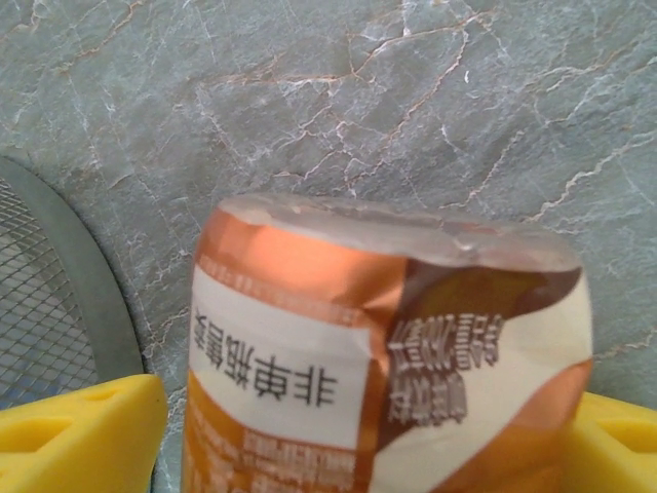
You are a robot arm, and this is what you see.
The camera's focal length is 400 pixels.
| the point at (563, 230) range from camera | 9.1 centimetres. |
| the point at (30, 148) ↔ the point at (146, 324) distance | 8.3 centimetres. |
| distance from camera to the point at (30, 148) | 14.8 centimetres. |
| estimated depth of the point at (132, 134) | 13.2 centimetres. |
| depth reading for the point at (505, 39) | 9.6 centimetres. |
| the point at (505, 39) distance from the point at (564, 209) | 4.3 centimetres. |
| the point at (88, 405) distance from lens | 7.4 centimetres. |
